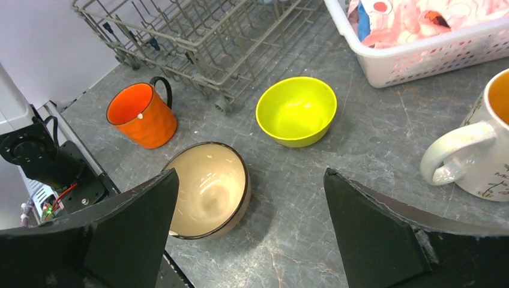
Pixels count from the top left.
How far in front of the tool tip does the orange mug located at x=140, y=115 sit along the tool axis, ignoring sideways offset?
0.21 metres.
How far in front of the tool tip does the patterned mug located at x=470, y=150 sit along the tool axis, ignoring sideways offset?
0.07 metres.
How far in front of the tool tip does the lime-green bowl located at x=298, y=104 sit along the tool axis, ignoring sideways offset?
0.23 metres.
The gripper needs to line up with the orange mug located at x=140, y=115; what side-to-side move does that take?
Left 0.17 metres.
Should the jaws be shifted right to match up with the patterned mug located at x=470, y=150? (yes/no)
Yes.
